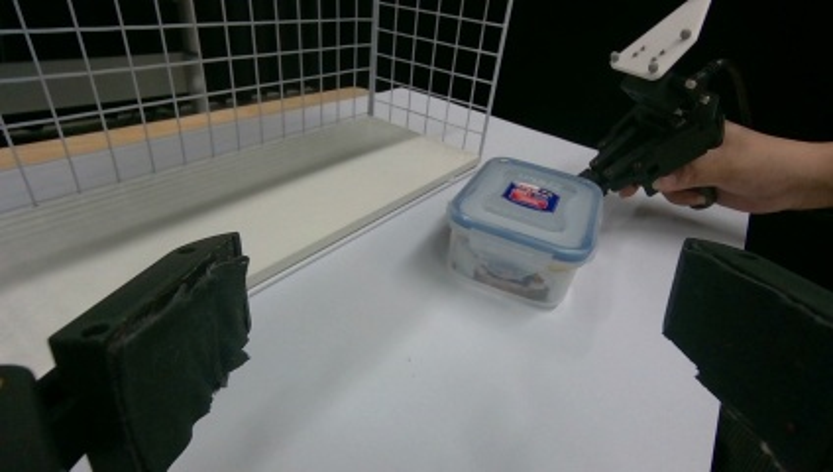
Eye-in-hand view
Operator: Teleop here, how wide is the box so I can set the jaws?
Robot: 9.2 centimeters
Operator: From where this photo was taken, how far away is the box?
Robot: 28.0 centimeters
